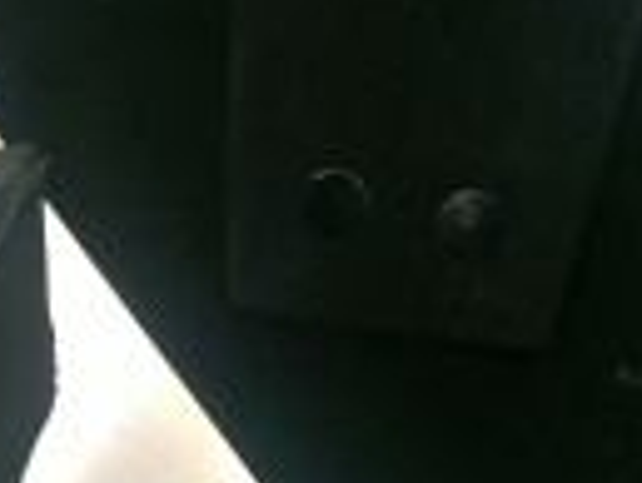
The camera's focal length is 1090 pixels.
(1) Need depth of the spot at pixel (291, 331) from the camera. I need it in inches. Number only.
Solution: 5.4
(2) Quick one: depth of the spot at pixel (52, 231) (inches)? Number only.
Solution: 5.5
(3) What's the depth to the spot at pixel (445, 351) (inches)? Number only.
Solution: 5.4
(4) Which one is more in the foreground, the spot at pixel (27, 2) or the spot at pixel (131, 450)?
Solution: spot at pixel (131, 450)
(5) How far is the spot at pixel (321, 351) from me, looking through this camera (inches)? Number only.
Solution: 5.3
